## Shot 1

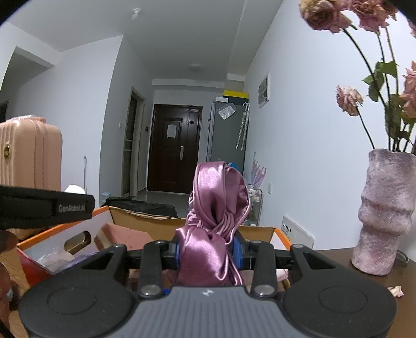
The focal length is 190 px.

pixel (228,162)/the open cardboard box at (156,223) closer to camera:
open cardboard box at (156,223)
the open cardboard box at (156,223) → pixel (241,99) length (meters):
2.85
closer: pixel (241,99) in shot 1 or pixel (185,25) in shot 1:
pixel (185,25) in shot 1
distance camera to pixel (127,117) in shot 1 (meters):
3.04
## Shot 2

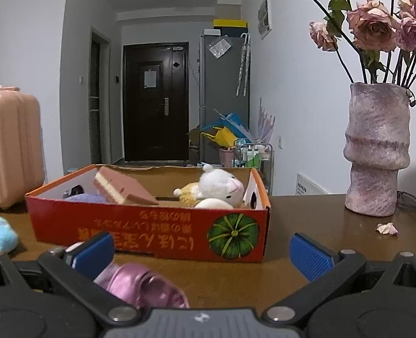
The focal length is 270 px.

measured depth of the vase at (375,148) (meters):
0.40
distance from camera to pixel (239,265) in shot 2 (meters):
0.30
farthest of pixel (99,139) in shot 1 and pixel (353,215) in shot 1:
pixel (99,139) in shot 1
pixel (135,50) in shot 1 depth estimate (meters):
2.54
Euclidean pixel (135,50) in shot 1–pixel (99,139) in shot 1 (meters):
1.75
